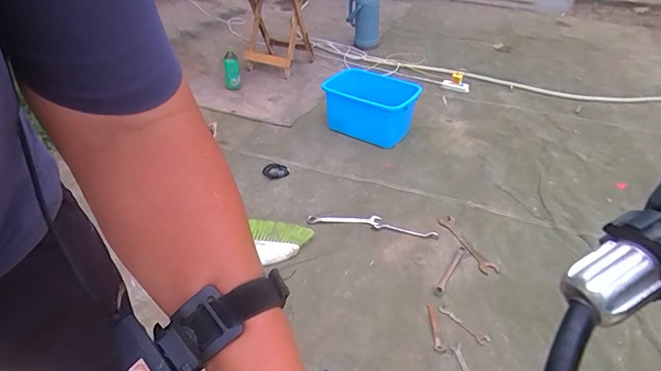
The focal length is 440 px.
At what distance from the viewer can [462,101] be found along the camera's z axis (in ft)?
7.401

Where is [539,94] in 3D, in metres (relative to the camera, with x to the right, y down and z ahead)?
(1.029, -0.446, 2.153)

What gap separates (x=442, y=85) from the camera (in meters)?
2.294

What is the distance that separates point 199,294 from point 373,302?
3.414 ft

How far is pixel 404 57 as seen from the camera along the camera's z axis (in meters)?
2.684

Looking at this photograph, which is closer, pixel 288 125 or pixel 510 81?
pixel 288 125

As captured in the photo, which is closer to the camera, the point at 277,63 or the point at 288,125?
the point at 288,125

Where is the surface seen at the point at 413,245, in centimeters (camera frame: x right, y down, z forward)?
(26.9, 19.3, 141.9)

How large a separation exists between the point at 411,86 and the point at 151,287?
1.705m

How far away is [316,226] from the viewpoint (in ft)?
4.838

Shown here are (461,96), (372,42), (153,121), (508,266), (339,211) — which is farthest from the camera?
(372,42)

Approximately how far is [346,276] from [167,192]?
108.7 centimetres

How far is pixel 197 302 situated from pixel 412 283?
1.082 m

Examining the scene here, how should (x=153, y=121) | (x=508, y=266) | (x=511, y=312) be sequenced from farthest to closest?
(x=508, y=266), (x=511, y=312), (x=153, y=121)

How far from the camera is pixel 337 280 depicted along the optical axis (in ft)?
4.298

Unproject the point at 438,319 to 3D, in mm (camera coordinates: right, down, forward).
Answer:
(291, 361, 1182)

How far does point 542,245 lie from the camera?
4.506 feet

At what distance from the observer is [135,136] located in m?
0.278

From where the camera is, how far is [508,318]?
1.181m

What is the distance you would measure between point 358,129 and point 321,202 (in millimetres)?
451

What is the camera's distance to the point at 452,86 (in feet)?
7.384

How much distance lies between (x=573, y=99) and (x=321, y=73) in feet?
4.256
